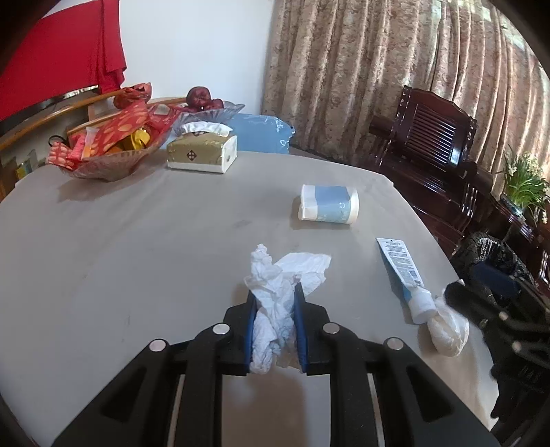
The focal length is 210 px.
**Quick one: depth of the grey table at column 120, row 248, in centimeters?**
The grey table at column 120, row 248 sits about 19.6 cm away.

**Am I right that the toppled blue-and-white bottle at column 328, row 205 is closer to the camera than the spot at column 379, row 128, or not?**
yes

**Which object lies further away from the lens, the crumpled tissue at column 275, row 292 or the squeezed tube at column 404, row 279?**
That's the squeezed tube.

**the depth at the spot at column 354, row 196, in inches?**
It's roughly 9.8 in from the lens.

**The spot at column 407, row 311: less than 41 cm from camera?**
yes

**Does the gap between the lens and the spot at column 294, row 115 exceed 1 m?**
yes

